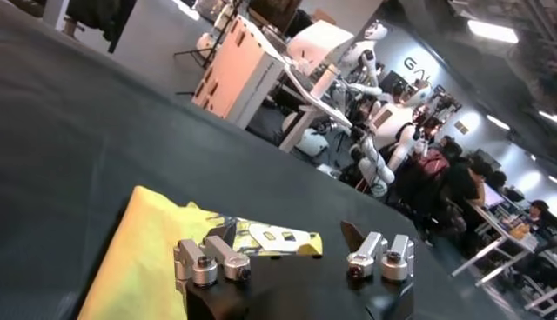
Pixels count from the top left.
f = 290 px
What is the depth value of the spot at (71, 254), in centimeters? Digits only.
24.7
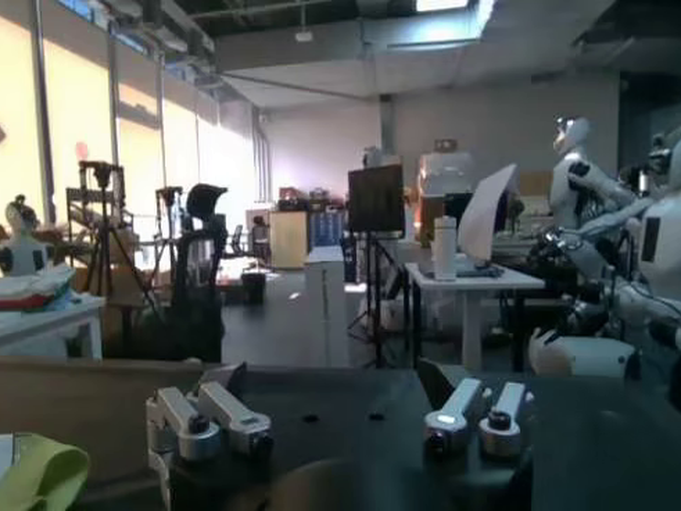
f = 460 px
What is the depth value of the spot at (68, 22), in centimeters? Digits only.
538.2
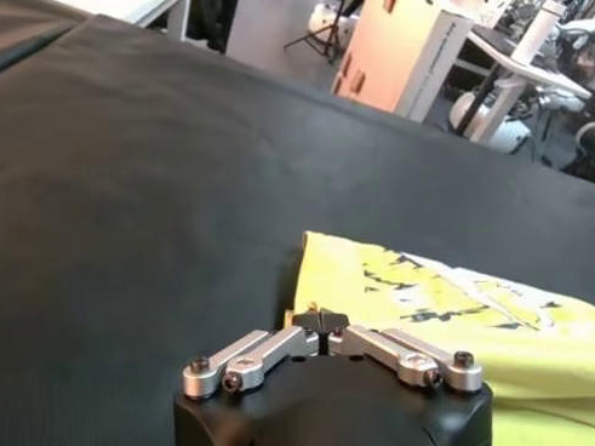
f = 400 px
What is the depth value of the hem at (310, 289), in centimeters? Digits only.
28.1
